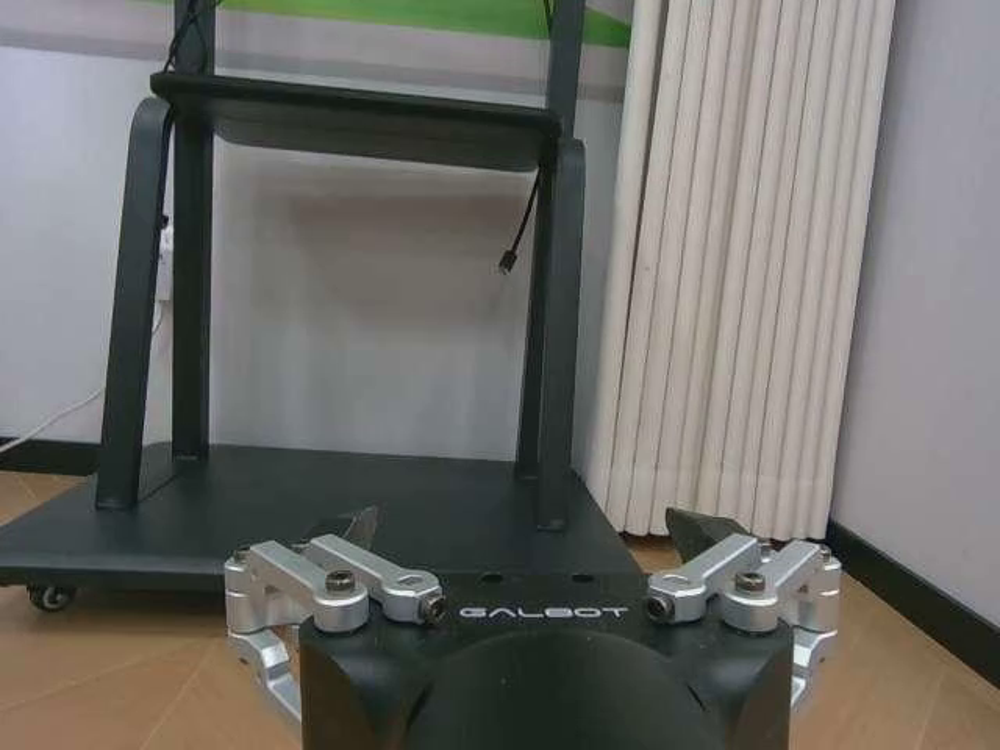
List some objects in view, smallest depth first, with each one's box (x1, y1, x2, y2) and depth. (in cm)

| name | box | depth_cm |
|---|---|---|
| black metal rolling stand | [0, 0, 634, 589] | 72.1 |
| white curtain | [584, 0, 894, 539] | 86.9 |

